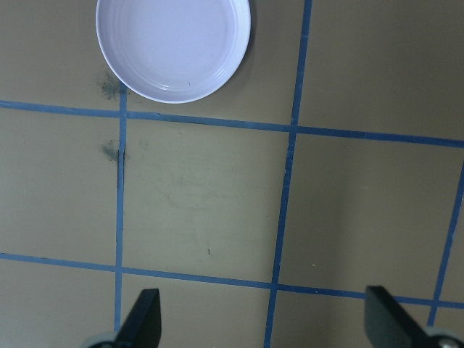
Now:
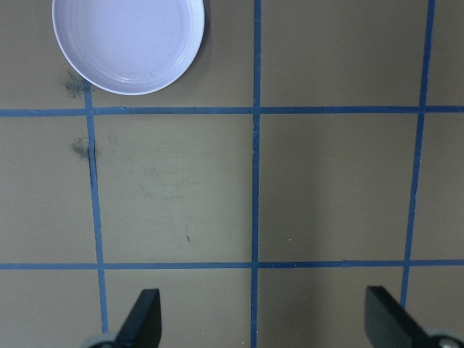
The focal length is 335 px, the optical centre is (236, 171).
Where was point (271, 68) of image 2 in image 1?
[313, 87]
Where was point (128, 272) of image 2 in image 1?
[146, 278]
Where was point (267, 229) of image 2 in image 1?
[291, 252]
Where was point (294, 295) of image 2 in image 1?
[312, 322]
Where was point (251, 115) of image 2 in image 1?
[287, 134]
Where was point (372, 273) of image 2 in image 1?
hidden
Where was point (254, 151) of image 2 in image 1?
[286, 171]
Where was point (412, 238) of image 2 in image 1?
[443, 278]
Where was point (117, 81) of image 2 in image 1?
[154, 87]
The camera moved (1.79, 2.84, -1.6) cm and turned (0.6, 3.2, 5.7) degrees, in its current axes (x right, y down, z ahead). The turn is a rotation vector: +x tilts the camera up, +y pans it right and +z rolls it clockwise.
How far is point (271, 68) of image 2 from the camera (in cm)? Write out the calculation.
Same point in image 1: (313, 87)
Lens distortion: small
Without the rotation = (313, 87) rotated by (-0.6, -3.2, -5.7) degrees = (285, 85)
Shift in y = 85 - 68 = 17 px
Pixels from centre = 85 - 171 = -86 px
Depth = (focal length · move down - pixels from centre · move ahead) / shift = (335 · 2.84 - (-86) · (-1.6)) / 17 = (951.4 - 137.6) / 17 = 813.8 / 17 = 47.9 cm
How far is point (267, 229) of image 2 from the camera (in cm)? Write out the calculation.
Same point in image 1: (291, 252)
Lens distortion: small
Without the rotation = (291, 252) rotated by (-0.6, -3.2, -5.7) degrees = (280, 250)
Shift in y = 250 - 229 = 21 px
Pixels from centre = 250 - 171 = 79 px
Depth = (focal length · move down - pixels from centre · move ahead) / shift = (335 · 2.84 - 79 · (-1.6)) / 21 = (951.4 - (-126.4)) / 21 = 1077.8 / 21 = 51.3 cm
